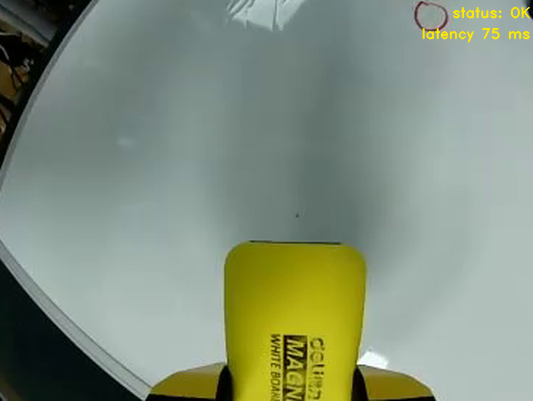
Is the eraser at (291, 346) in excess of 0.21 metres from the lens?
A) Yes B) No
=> B)
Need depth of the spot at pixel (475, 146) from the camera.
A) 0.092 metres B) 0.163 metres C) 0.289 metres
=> B)
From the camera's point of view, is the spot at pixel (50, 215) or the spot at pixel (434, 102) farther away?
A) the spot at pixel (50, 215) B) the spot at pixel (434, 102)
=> A)
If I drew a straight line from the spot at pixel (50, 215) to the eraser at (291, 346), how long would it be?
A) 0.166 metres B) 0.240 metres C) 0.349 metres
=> B)
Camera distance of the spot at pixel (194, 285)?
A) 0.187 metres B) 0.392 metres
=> A)
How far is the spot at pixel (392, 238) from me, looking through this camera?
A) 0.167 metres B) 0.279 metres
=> A)
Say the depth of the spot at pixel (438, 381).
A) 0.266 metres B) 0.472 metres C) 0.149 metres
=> C)
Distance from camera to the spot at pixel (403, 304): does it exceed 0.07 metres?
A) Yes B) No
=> A)
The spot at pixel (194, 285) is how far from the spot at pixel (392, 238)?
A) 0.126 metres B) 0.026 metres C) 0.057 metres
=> A)
